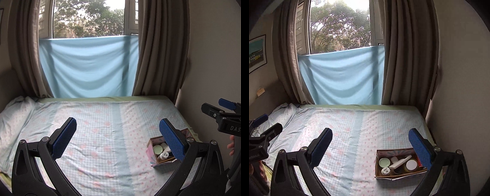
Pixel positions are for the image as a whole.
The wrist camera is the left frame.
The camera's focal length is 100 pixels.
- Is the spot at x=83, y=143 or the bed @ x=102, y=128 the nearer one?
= spot at x=83, y=143
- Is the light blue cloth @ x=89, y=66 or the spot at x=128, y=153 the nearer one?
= spot at x=128, y=153
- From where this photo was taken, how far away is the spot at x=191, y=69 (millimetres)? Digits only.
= 819
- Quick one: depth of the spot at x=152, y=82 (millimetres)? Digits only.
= 1050
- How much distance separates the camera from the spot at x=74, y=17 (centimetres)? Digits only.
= 72.9
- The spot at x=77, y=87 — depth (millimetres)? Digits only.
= 1171
